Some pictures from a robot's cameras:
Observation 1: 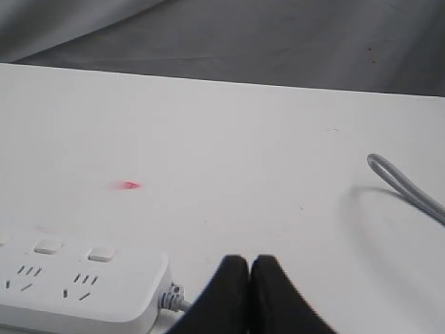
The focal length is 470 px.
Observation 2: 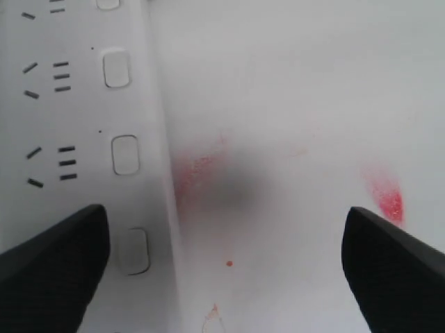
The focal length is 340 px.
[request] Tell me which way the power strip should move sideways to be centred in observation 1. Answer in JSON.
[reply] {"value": "right"}
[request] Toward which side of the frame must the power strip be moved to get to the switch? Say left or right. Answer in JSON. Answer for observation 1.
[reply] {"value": "right"}
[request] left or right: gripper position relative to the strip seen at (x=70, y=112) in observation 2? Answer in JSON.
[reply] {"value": "right"}
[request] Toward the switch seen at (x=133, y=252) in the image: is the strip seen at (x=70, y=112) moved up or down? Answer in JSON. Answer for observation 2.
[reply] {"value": "down"}
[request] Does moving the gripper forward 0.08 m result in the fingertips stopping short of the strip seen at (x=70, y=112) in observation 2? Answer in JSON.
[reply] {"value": false}
